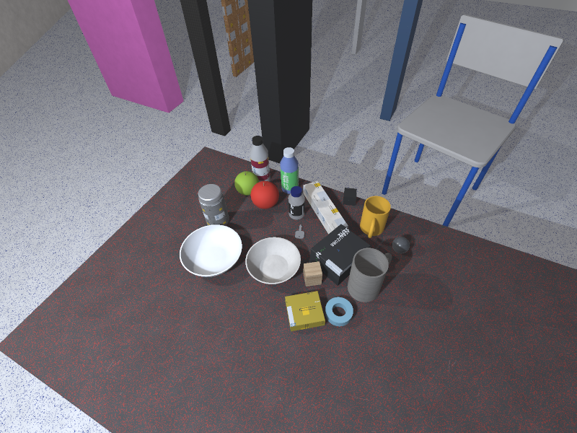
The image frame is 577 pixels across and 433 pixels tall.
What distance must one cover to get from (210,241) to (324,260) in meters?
0.32

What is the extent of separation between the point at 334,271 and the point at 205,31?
168.6 centimetres

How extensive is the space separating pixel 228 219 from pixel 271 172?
9.04 inches

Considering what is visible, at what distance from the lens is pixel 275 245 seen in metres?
0.88

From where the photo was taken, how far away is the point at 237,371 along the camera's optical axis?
2.294 feet

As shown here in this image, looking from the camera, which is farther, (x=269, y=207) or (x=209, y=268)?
(x=269, y=207)

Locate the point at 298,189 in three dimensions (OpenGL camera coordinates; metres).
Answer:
(0.028, 0.072, -0.899)

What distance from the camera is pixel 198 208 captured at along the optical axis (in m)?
0.99

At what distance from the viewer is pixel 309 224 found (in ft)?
3.10

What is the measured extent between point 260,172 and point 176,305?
0.45 m

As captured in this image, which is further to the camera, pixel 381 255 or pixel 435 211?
pixel 435 211

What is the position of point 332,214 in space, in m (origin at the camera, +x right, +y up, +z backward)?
(0.121, 0.005, -0.918)

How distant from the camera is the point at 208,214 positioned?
0.89 meters

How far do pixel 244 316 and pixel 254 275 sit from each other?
0.10 m

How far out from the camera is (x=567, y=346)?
0.71m

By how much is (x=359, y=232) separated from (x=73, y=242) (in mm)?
1629

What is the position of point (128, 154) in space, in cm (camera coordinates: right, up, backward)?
(-108.9, 42.5, -229.8)

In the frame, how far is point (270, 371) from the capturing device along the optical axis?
697 millimetres

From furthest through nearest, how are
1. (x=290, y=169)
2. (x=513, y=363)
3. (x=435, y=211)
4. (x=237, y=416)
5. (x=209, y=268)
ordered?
(x=435, y=211), (x=290, y=169), (x=209, y=268), (x=513, y=363), (x=237, y=416)

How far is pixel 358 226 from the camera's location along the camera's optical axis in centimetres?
93.4

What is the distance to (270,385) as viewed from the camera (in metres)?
0.68

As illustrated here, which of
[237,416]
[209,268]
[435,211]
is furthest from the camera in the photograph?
[435,211]

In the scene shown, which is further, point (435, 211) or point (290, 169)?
point (435, 211)
